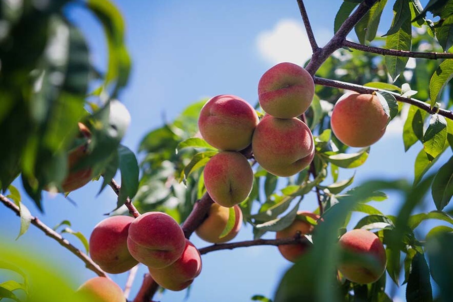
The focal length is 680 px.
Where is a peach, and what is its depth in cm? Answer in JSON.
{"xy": [282, 145], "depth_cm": 74.9}
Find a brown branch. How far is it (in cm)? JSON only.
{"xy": [254, 243], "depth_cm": 82.6}
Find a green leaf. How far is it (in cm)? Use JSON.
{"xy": [398, 45], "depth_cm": 80.7}
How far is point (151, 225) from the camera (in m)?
0.704
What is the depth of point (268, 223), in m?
0.873
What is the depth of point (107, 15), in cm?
48.4
